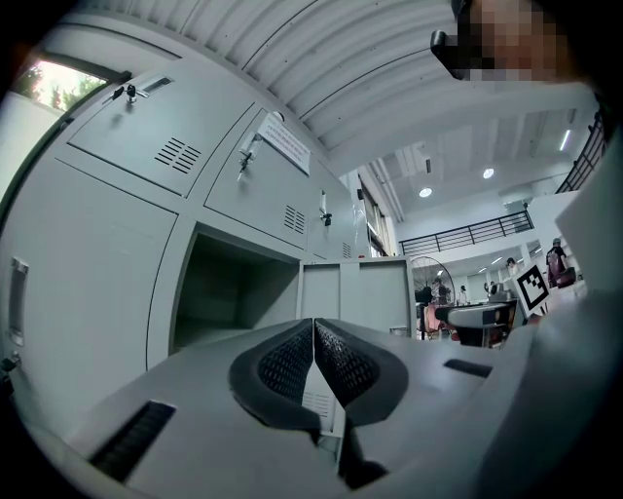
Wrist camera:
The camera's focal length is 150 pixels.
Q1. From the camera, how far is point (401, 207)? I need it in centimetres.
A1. 563.5

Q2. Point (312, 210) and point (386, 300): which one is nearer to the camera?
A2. point (386, 300)

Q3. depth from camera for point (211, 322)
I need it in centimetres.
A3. 43.6

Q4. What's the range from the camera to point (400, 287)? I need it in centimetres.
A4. 28.5

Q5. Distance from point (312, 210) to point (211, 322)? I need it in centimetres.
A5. 52.9

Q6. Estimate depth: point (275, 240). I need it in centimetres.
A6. 32.1

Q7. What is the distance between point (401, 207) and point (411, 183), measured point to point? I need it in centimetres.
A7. 131.8

